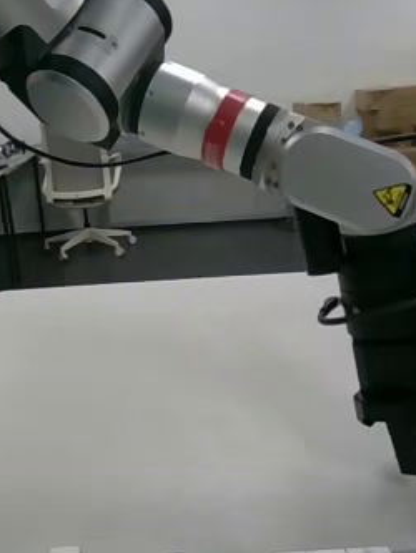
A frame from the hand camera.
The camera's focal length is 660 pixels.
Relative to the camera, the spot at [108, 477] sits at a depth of 602 mm.
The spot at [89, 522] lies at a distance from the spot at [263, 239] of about 4185 mm.
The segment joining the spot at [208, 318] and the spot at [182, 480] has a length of 471 mm.
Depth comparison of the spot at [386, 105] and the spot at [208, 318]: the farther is the spot at [386, 105].
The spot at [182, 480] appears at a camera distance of 598 mm.
